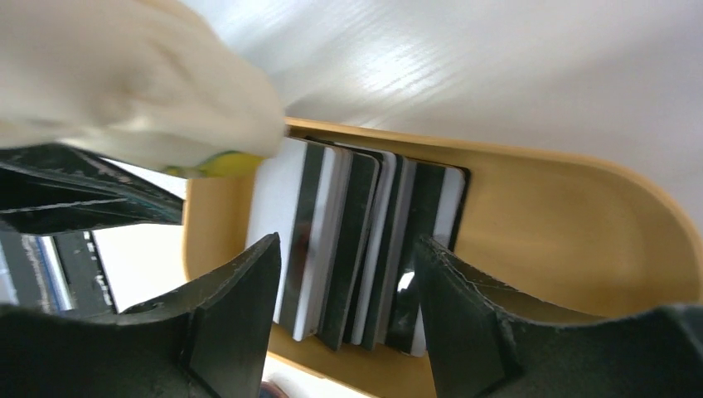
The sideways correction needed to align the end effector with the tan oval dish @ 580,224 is 9.1 centimetres to the right.
